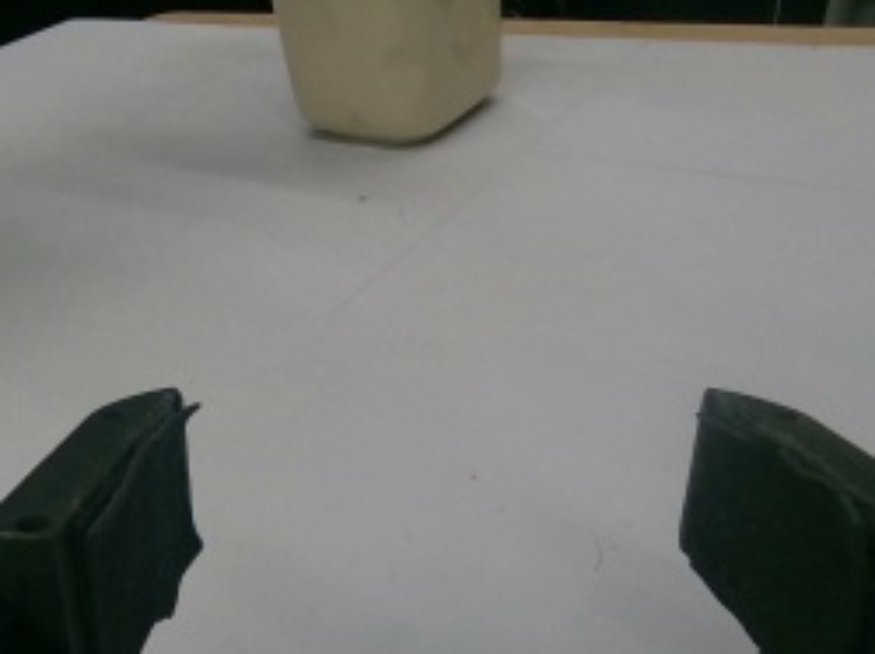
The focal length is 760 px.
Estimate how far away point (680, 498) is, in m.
0.169
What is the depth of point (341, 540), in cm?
17.3
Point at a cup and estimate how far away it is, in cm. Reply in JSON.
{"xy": [390, 68], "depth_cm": 30.9}
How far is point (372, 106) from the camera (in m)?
0.326
